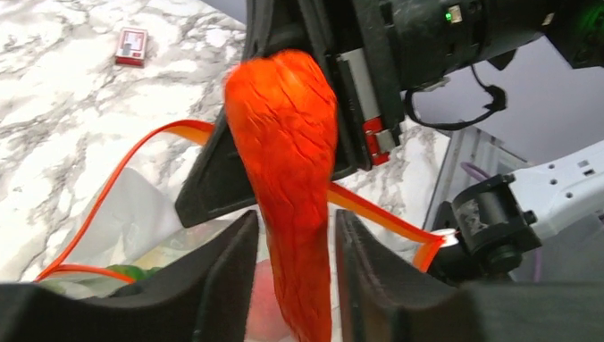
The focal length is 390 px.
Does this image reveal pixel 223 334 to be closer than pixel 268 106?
Yes

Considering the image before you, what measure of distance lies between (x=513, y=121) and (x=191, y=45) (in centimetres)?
56.3

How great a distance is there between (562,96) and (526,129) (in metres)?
0.079

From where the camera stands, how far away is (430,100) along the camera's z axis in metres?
0.699

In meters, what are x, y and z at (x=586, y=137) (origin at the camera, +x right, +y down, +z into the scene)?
(0.472, -0.056, 0.620)

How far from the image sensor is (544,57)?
0.577 m

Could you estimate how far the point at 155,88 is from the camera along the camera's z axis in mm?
550

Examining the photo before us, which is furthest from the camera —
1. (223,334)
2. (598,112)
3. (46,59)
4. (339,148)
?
(598,112)

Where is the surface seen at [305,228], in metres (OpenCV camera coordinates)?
(0.001, 0.021, 0.142)

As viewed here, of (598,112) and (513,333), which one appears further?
(598,112)

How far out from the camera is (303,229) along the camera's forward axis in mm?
142

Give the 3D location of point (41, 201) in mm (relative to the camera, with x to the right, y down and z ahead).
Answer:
(-271, 32, 409)

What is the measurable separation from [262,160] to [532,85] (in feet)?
2.079

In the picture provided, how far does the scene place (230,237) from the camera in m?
0.112

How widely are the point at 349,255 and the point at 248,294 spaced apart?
0.138 feet

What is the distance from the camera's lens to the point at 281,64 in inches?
4.92

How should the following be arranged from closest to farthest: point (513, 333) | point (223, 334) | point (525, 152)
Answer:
1. point (513, 333)
2. point (223, 334)
3. point (525, 152)

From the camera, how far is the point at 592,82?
56.5 centimetres

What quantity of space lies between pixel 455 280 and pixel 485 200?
0.119 meters

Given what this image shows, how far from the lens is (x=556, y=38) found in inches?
7.57

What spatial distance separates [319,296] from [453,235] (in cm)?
33.2

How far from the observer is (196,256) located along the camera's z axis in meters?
0.098

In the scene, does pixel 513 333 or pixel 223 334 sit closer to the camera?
pixel 513 333
